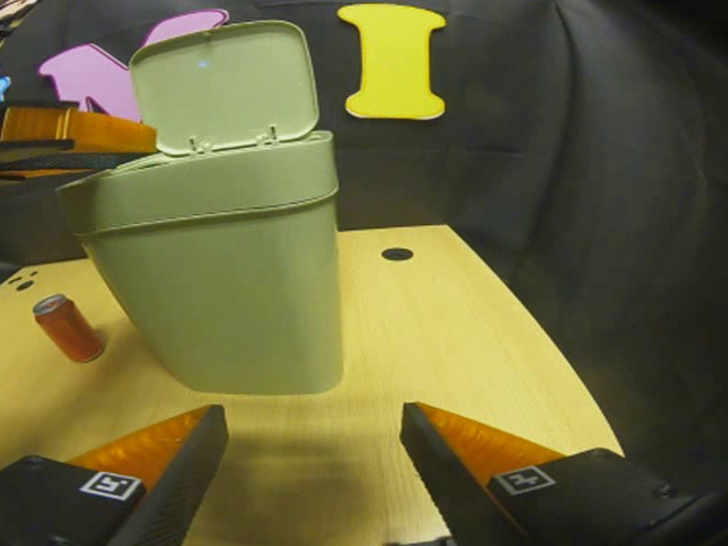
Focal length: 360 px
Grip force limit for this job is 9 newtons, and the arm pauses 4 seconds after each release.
What distance separates the light wooden table at [440, 342] from the camera (cm)? -> Roughly 43.0 cm
Can you estimate how far the green bin at [225, 288] is from the light wooden table at [440, 342] (cm)? -> Roughly 28.6 cm
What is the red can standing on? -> A light wooden table
Nearer to camera: the green bin at [225, 288], or the red can at [67, 327]? -> The green bin
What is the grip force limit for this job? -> 9 newtons
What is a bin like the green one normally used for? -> It is used for holding rubbish until it is thrown out.
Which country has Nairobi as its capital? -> Kenya
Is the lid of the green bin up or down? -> The lid is up, so the bin is open.
